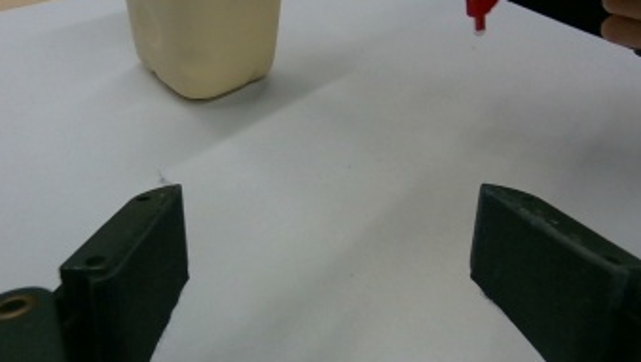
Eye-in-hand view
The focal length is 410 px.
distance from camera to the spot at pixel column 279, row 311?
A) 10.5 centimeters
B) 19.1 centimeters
B
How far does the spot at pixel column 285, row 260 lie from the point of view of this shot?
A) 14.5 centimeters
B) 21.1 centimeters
B
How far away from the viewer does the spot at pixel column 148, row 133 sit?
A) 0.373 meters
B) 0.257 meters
B
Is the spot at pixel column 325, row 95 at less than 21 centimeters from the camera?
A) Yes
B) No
B
